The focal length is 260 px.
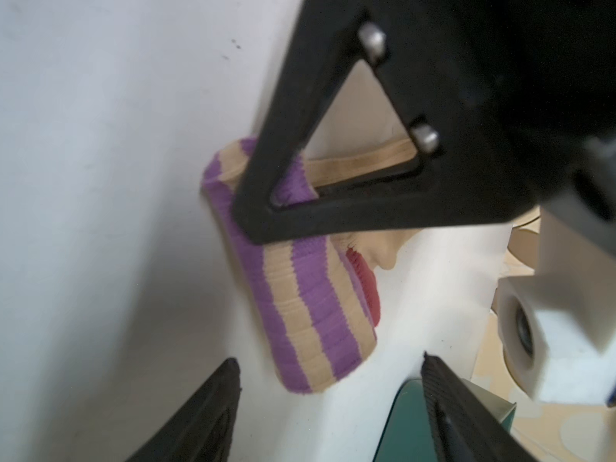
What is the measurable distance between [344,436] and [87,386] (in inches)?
7.56

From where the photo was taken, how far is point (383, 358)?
0.231 metres

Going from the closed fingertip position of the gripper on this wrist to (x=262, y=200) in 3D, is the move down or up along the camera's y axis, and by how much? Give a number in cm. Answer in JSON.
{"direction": "up", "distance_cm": 5.7}

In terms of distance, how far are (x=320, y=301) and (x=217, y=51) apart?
0.301 ft

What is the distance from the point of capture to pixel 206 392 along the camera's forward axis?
76mm

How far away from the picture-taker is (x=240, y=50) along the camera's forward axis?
9.8 centimetres

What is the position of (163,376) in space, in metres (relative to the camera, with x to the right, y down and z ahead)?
(-0.056, 0.054, 0.109)

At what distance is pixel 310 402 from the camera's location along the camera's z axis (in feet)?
0.574

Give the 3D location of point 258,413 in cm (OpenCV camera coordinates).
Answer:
(-2.6, 9.3, 14.6)

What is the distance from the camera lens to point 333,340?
101 mm

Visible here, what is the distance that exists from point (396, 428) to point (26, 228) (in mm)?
303

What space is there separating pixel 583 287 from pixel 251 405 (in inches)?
5.87

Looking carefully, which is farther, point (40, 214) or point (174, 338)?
point (174, 338)

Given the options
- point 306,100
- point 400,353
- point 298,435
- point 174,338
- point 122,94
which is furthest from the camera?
point 400,353

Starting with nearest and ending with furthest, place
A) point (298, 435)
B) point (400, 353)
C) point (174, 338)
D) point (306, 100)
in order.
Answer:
point (306, 100) < point (174, 338) < point (298, 435) < point (400, 353)

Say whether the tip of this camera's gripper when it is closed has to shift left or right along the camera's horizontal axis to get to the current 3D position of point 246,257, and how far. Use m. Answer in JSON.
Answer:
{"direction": "left", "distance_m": 0.029}

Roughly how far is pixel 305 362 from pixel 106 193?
85 millimetres

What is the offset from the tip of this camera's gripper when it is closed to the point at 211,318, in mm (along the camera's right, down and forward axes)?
(-49, -13, 22)

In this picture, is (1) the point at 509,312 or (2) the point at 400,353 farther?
(2) the point at 400,353

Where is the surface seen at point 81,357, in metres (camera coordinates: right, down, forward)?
(-0.071, 0.037, 0.091)

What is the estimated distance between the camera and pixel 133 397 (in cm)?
10.4

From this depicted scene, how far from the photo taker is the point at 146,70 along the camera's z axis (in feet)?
0.272

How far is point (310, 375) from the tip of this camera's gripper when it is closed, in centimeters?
1.1

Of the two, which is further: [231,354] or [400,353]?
[400,353]

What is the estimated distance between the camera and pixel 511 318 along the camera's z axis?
9.0cm

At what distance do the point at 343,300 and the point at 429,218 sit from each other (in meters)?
0.053

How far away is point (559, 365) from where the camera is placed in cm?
6.9
